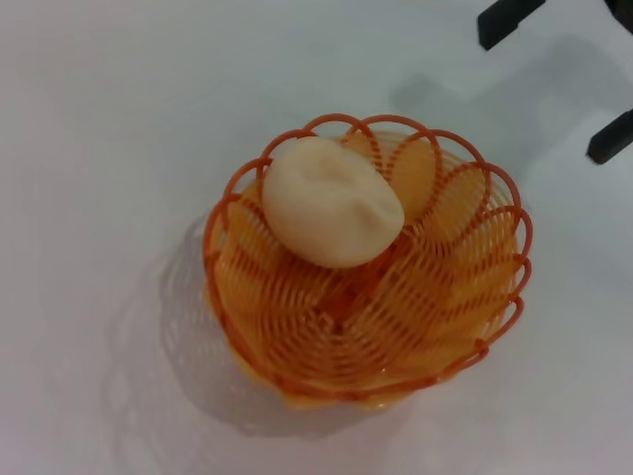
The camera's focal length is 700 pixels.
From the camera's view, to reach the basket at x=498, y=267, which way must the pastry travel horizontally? right
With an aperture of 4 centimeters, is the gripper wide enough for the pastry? no
